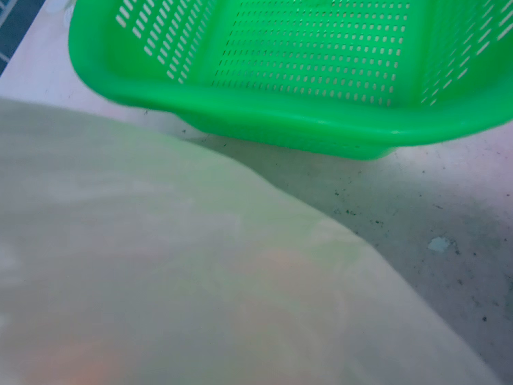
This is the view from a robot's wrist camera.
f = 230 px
**Question:** Measure the sideways offset of the green basket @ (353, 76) from the jaws. [inches]
**Answer:** The side offset from the fingertips to the green basket works out to 3.3 inches to the right.

**Question:** In the hand cam, gripper up or down to aim squarely at the green basket?
**Answer:** In my own camera frame, to point at the green basket I have to go up.

**Question:** depth from camera for the green basket
[inches]
**Answer:** The distance from the camera to the green basket is 8.0 inches.

